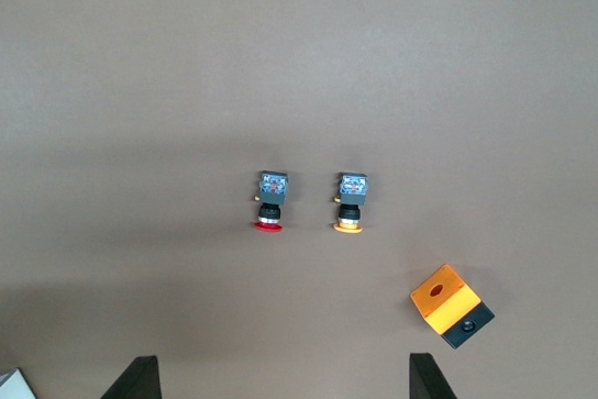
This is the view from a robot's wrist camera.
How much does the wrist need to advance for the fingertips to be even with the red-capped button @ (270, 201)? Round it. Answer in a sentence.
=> The along-axis distance from the fingertips to the red-capped button @ (270, 201) works out to 39 cm.
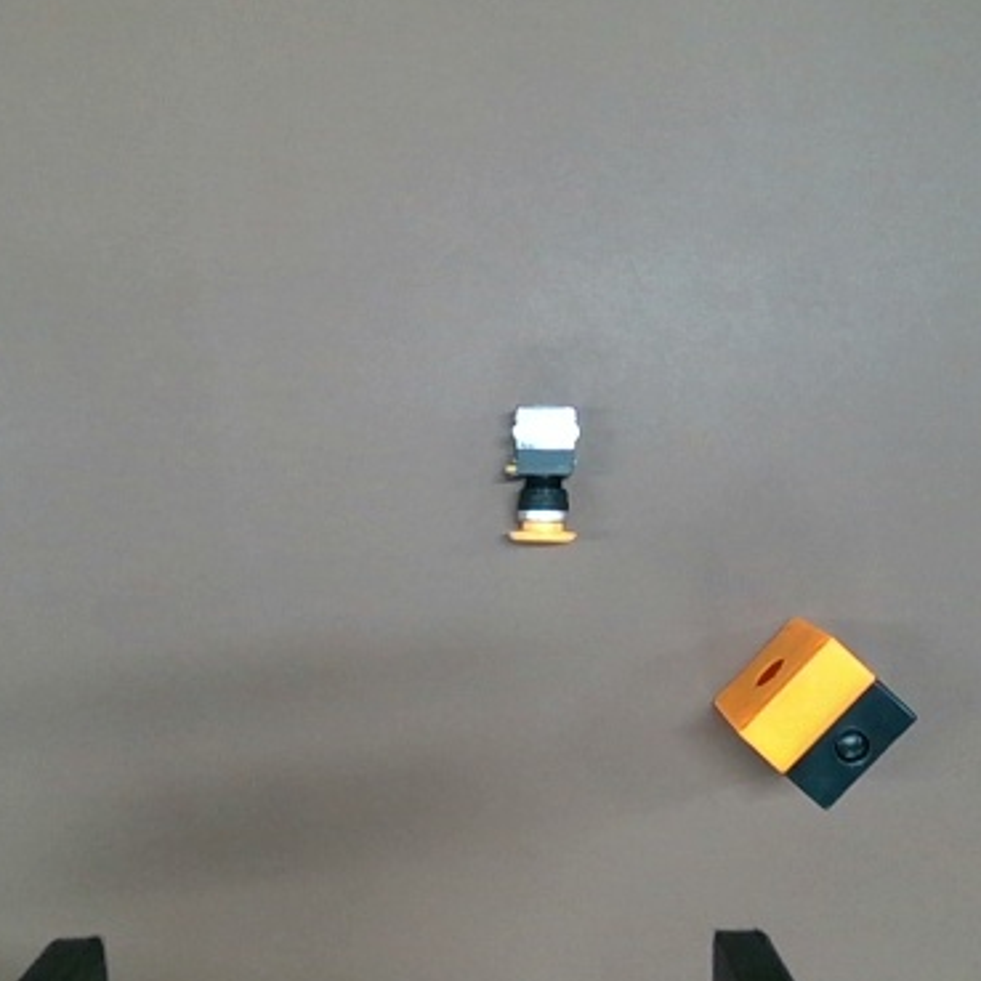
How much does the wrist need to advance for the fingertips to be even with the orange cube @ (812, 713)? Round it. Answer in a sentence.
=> The along-axis distance from the fingertips to the orange cube @ (812, 713) works out to 37 cm.
